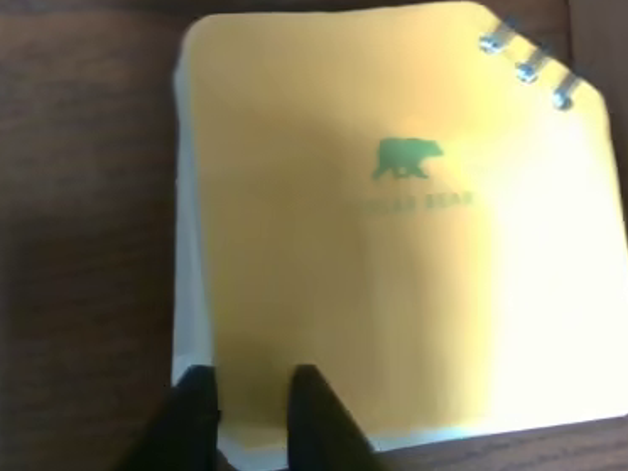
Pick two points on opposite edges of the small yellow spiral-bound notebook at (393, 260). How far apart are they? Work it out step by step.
True size ~ 8.2 cm
Endpoints: (355, 12), (422, 443)
Size in pixels = sqrt((422 - 355)**2 + (443 - 12)**2) = 436 px
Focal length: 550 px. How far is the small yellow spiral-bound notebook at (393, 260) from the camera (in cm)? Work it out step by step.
Distance from the camera = focal length * true size / size in pixels = 550 * 8.2 / 436 = 10.3 cm
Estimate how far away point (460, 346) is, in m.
0.099
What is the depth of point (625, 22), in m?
0.113
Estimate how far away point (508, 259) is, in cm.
10.2
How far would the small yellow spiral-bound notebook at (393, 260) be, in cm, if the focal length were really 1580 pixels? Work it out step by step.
Distance from the camera = focal length * true size / size in pixels = 1580 * 8.2 / 436 = 29.7 cm
